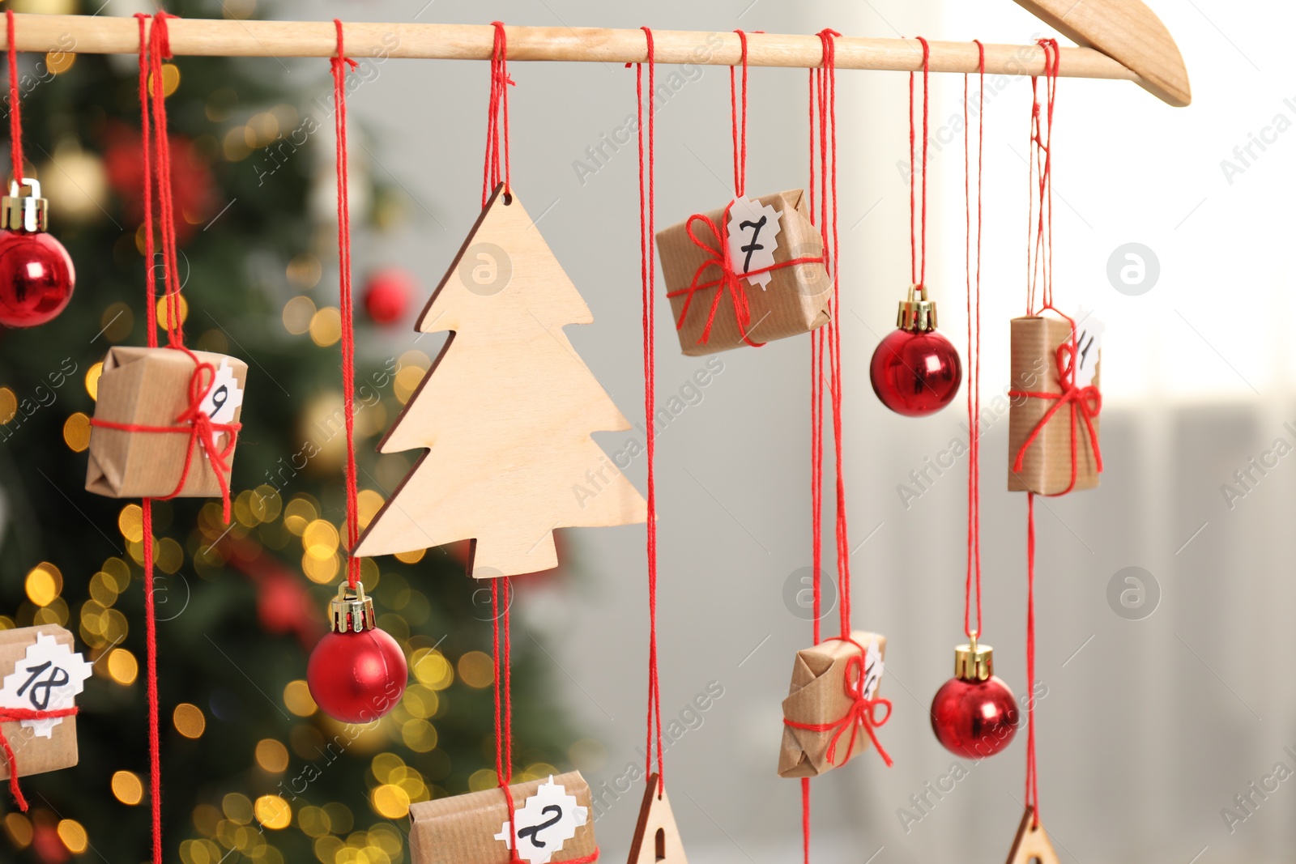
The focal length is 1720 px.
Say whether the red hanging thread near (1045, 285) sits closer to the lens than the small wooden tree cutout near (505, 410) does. no
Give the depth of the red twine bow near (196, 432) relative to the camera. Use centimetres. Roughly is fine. 64 centimeters
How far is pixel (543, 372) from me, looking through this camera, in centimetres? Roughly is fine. 67 centimeters
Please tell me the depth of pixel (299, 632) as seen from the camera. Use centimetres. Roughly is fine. 92 centimeters
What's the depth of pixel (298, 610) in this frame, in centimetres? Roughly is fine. 91 centimeters
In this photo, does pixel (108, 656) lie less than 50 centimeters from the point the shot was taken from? no
